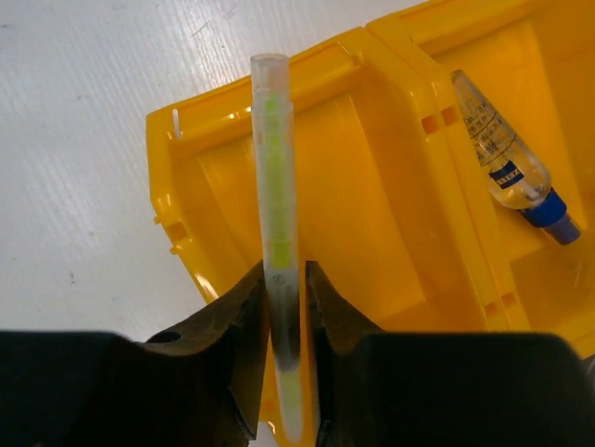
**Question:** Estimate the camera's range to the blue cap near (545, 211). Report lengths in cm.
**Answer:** 21.8

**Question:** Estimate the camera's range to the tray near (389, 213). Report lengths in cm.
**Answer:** 23.4

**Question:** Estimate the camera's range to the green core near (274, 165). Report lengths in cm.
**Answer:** 9.6

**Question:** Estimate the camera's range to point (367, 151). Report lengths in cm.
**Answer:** 22.5

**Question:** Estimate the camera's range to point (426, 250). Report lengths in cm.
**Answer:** 20.4

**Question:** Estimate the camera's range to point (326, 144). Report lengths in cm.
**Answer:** 22.3

